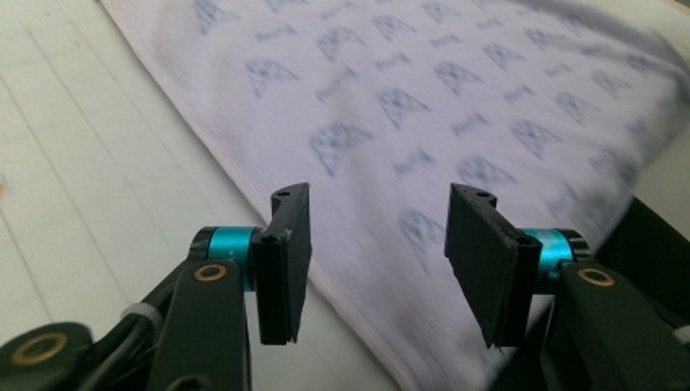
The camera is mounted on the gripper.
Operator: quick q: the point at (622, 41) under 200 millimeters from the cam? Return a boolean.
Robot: False
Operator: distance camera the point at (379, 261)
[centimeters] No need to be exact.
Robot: The point at (379, 261) sits about 14 centimeters away.
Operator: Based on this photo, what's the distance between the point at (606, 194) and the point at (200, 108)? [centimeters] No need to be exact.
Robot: approx 22 centimeters
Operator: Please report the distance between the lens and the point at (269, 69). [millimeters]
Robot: That's 199 millimeters.
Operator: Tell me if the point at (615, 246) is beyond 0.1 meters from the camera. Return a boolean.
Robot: True
